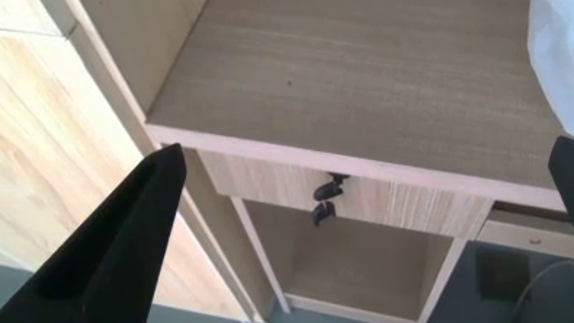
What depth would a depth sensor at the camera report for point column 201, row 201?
53.6 centimeters.
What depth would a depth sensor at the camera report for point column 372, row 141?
35.4 centimeters.
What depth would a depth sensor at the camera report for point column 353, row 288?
83.8 centimeters.
